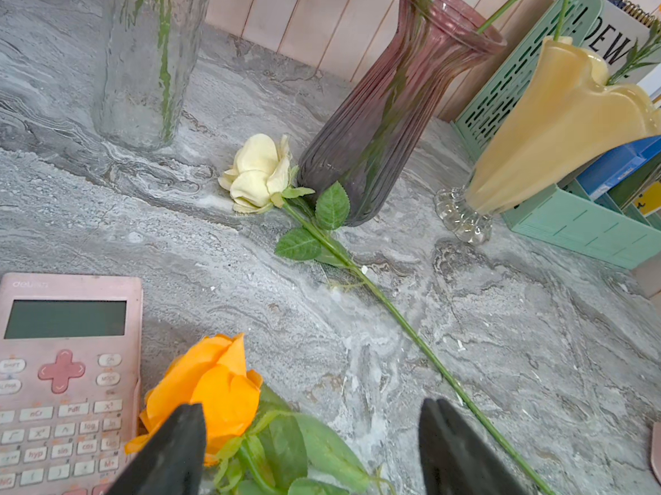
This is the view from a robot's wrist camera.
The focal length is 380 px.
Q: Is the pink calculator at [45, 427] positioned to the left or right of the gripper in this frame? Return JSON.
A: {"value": "left"}
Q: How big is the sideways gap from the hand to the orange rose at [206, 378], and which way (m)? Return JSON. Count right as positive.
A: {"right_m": -0.054}
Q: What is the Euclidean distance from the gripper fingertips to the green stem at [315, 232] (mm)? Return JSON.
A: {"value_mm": 270}
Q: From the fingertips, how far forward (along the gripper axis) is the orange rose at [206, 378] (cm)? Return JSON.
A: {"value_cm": 7.2}
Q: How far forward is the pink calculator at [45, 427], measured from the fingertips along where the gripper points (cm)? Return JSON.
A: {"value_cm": 5.8}
